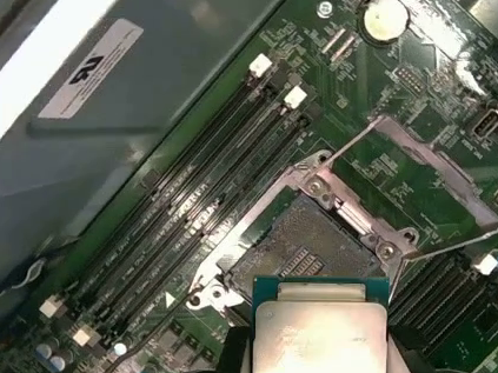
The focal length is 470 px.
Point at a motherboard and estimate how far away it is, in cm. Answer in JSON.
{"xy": [373, 139], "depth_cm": 22.4}
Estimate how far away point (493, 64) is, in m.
0.220
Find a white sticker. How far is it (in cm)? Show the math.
Location: (123, 35)
Edges: (53, 118), (131, 24)
Size in pixels = sqrt((131 - 53)^2 + (118 - 24)^2) = 122 px
Physical size: about 3.0 cm
Distance = focal length * physical size / size in pixels = 470 * 3.0 / 122 = 11.6 cm
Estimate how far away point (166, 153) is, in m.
0.225
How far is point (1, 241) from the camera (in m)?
0.158
